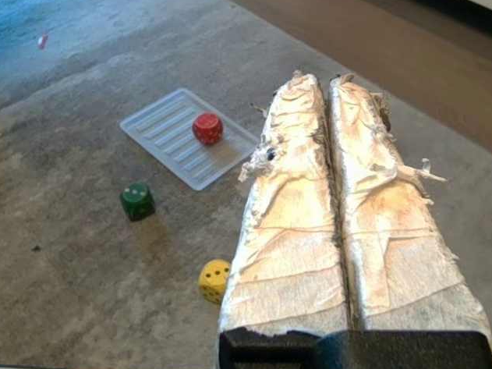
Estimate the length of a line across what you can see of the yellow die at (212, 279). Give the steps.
Real size ≈ 6.3 cm
Opposite edges: (207, 299), (218, 259)
Size in the image = √((218 - 207)² + (299 - 259)²) = 41 px
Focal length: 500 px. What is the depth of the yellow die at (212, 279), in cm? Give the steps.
Distance from the camera = focal length · real size / size in the image = 500 · 6.3 / 41 = 76.8 cm
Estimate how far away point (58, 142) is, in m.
1.063
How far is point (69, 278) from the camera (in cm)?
83.1
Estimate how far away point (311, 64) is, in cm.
128.4
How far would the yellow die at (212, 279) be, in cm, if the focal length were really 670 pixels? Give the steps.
Distance from the camera = focal length · real size / size in the image = 670 · 6.3 / 41 = 103.0 cm
